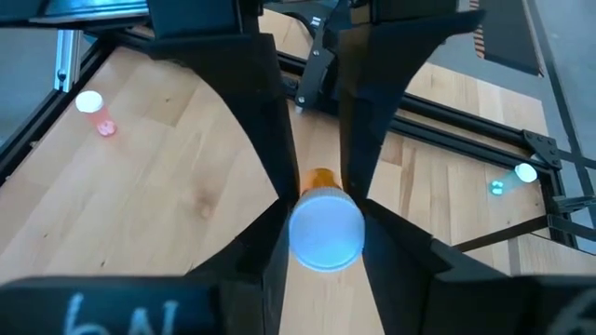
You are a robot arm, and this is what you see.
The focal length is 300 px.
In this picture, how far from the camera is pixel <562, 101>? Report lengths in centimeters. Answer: 201.4
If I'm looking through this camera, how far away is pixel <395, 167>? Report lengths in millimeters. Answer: 453
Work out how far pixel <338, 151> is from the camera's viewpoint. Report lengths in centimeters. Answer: 44.8
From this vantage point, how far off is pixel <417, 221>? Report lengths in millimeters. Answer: 416
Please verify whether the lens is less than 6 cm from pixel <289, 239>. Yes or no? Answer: no
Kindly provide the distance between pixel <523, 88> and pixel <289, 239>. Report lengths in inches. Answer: 99.0
